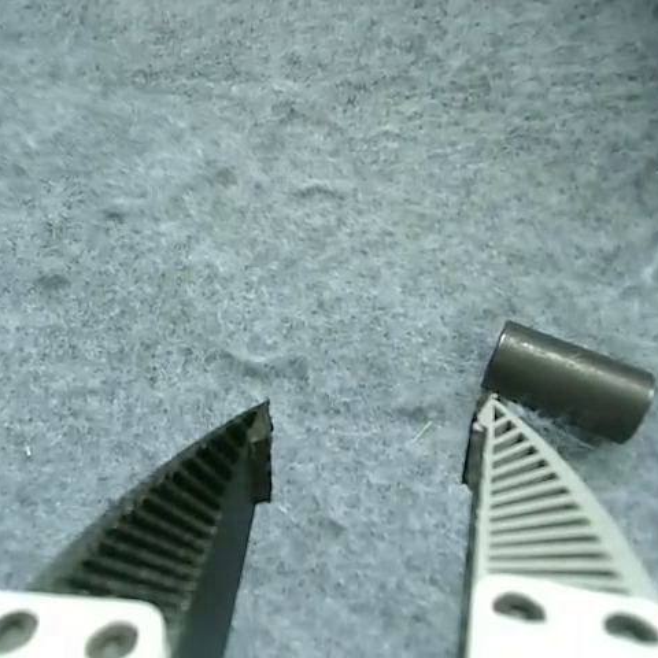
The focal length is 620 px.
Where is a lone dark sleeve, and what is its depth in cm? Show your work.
Location: (566, 383)
Endpoints: (557, 418), (583, 347)
Size in the image = √((583 - 557)² + (418 - 347)²) = 76 px
Actual size ≈ 1.7 cm
Distance from the camera = focal length × actual size / size in the image = 620 × 1.7 / 76 = 13.9 cm
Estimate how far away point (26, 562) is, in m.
0.170
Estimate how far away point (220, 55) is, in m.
0.201
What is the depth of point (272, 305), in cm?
17.5
